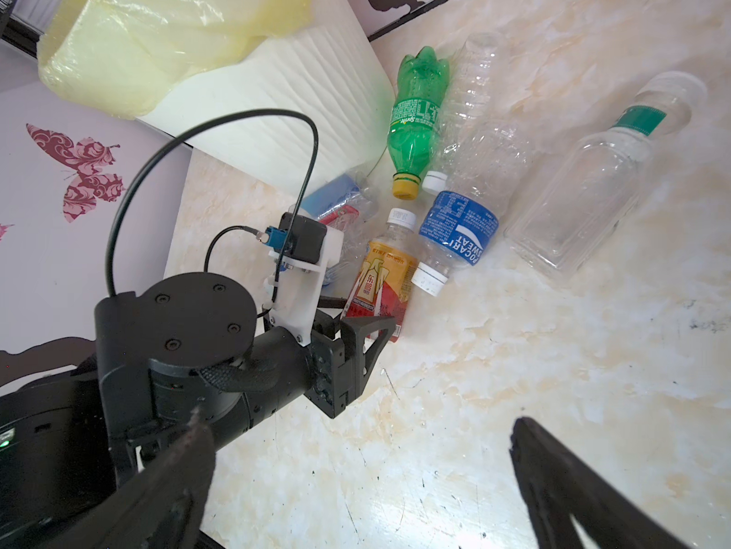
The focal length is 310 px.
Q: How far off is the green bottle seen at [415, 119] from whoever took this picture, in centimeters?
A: From where the picture was taken, the green bottle seen at [415, 119] is about 33.1 cm away.
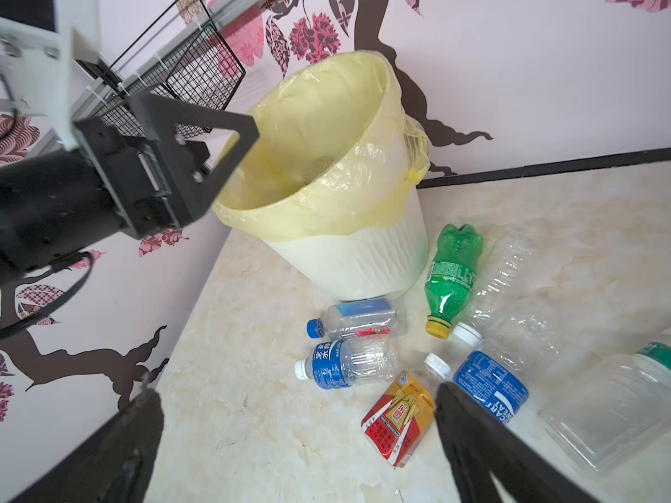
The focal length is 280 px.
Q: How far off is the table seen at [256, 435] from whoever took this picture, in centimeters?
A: From where the picture was taken, the table seen at [256, 435] is about 48.6 cm away.
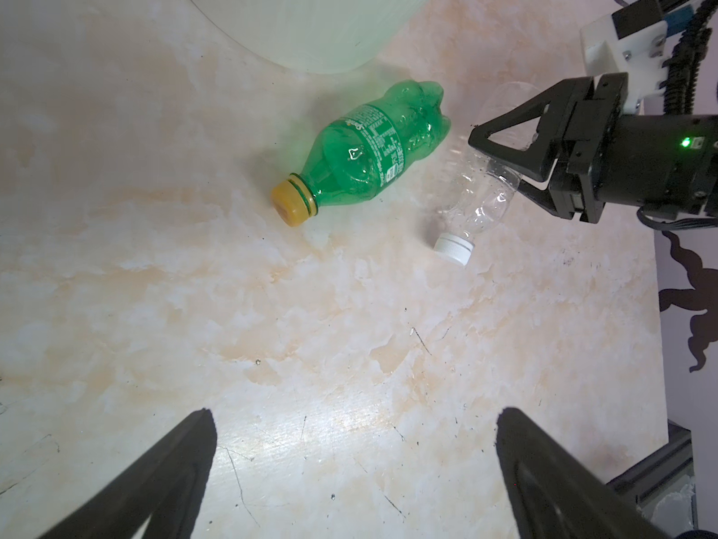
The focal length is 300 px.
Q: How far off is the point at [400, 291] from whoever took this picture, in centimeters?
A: From where the picture was taken, the point at [400, 291] is about 28.9 cm away.
